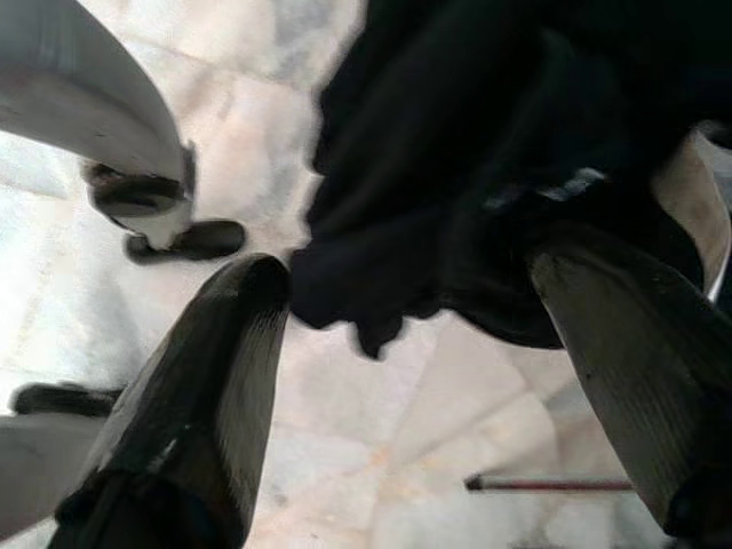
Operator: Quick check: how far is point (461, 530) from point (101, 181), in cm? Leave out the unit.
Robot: 78.8
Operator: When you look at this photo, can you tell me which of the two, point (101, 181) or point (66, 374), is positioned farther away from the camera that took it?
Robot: point (66, 374)
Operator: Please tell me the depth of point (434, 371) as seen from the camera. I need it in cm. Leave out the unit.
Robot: 82.8
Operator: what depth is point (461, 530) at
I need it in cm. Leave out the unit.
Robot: 81.1
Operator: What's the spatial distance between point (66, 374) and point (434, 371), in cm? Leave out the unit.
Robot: 58.2
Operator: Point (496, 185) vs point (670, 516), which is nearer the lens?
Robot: point (670, 516)
